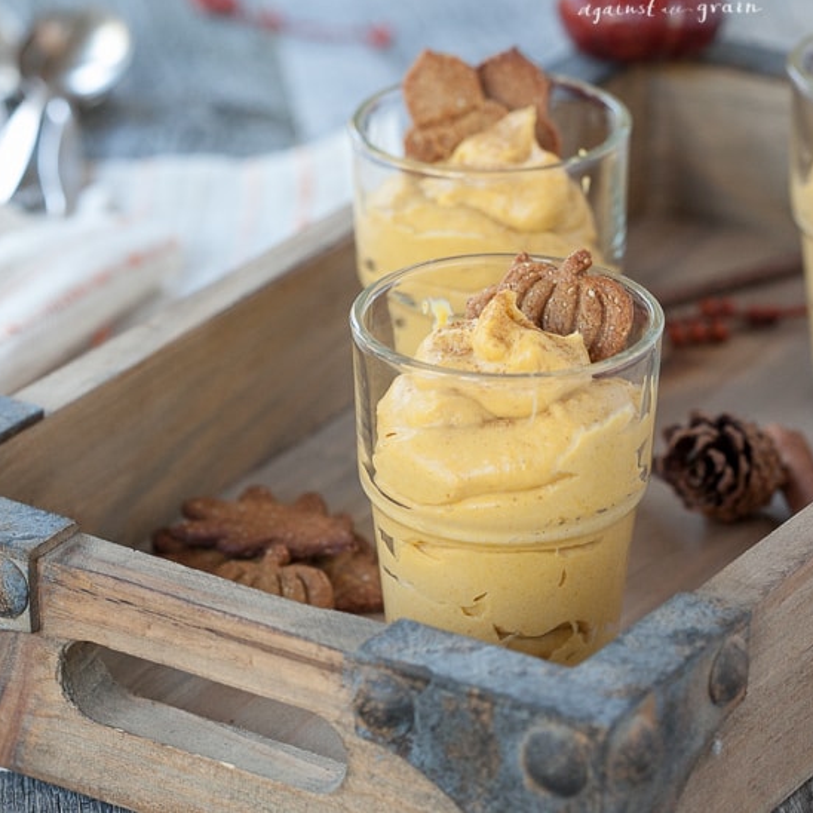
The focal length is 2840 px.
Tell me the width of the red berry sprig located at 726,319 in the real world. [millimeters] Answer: About 12 millimeters.
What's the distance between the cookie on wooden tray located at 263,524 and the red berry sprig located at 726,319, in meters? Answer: 0.189 meters
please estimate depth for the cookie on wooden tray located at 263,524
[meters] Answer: I'd say 0.715 meters.
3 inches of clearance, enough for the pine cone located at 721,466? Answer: yes
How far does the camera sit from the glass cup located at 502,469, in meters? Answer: About 0.605 meters.
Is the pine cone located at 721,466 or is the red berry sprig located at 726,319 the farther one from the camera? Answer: Farther: the red berry sprig
